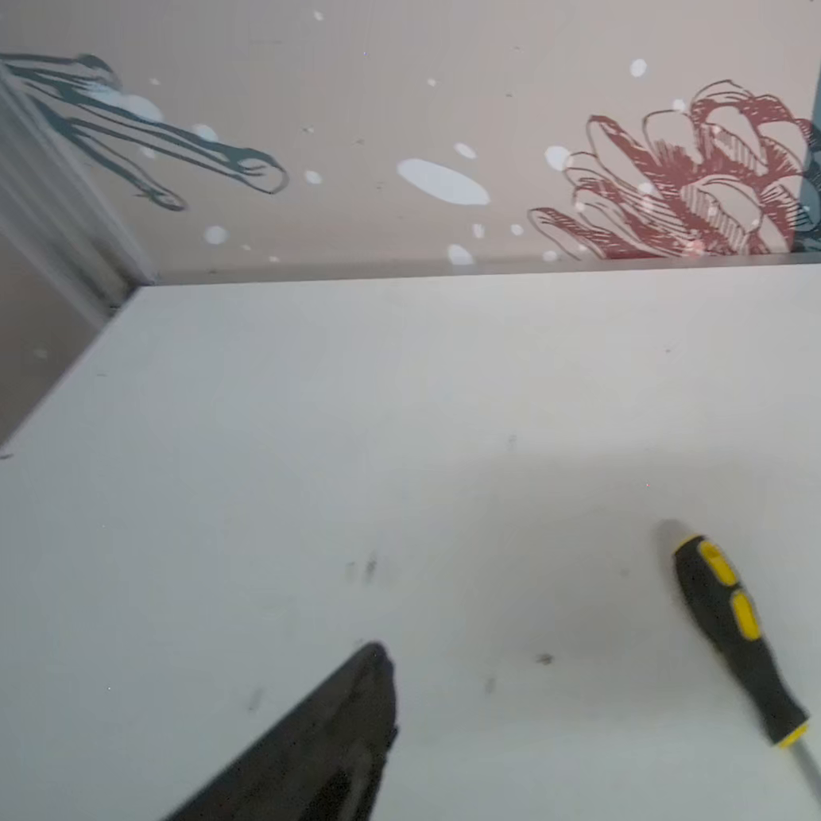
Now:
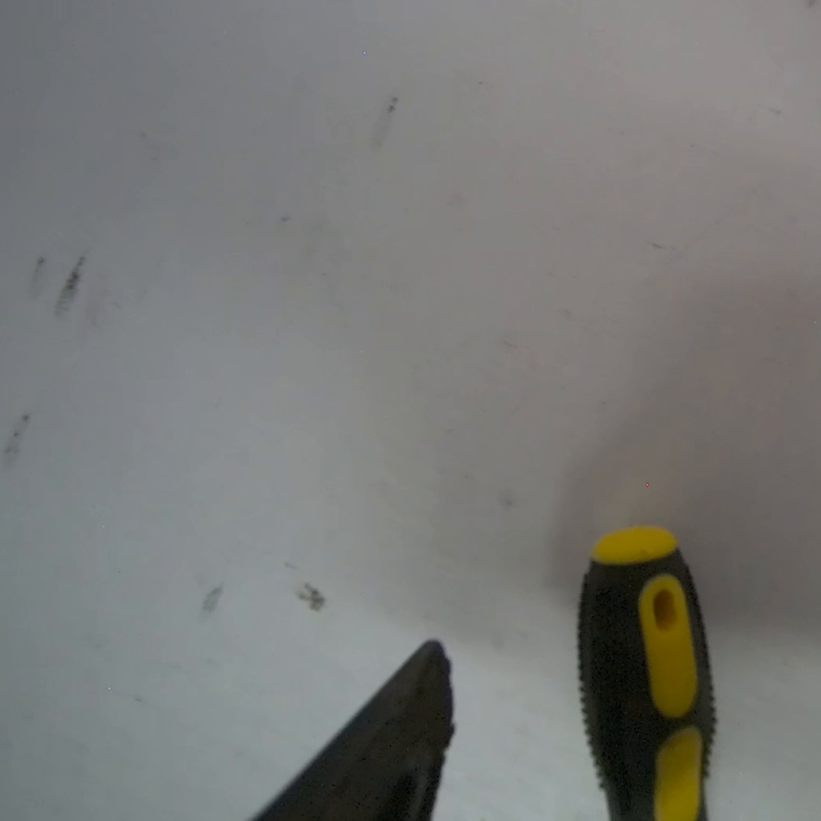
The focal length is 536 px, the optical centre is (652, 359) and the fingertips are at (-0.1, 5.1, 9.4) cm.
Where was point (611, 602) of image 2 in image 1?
[685, 552]
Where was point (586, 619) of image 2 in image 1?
[679, 571]
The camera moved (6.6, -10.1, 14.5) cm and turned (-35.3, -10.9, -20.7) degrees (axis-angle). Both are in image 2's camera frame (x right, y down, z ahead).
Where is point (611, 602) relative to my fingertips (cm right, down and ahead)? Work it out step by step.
In image 1: (685, 552)
Lens distortion: small
Corrected for the turn = (685, 552) rotated by (35.3, 10.9, 20.7) degrees = (778, 236)
Disparity in y = 236 - 602 = -366 px
Pixels from centre = 236 - 359 = -123 px
Depth = (focal length · move down - pixels from centre · move ahead) / disparity = (536 · (-10.1) - (-123) · 14.5) / (-366) = (-5413.6 - (-1783.5)) / (-366) = -3630.1 / (-366) = 9.9 cm
Right of the camera ≈ -0.8 cm
Down from the camera ≈ 4.2 cm
Offset = (right, down, depth) - fingertips = (-0.8, 4.2, 9.9) - (-0.1, 5.1, 9.4) = (-0.7, -0.9, 0.5) cm
Between the fingers? maybe
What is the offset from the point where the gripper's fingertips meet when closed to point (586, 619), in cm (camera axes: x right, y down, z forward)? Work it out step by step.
In image 1: (679, 571)
Lens distortion: small
Corrected for the turn = (679, 571) rotated by (35.3, 10.9, 20.7) degrees = (765, 250)
Disparity in y = 250 - 619 = -369 px
Pixels from centre = 250 - 359 = -109 px
Depth = (focal length · move down - pixels from centre · move ahead) / disparity = (536 · (-10.1) - (-109) · 14.5) / (-369) = (-5413.6 - (-1580.5)) / (-369) = -3833.1 / (-369) = 10.4 cm
Right of the camera ≈ -1.3 cm
Down from the camera ≈ 4.7 cm
Offset = (right, down, depth) - fingertips = (-1.3, 4.7, 10.4) - (-0.1, 5.1, 9.4) = (-1.2, -0.4, 1.0) cm
Between the fingers? maybe
